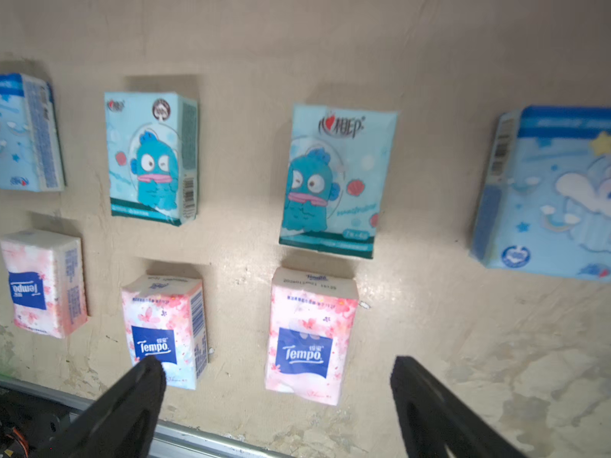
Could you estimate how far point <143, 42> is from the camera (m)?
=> 0.158 m
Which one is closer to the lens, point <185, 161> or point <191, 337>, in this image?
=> point <185, 161>
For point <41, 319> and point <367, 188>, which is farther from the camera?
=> point <41, 319>
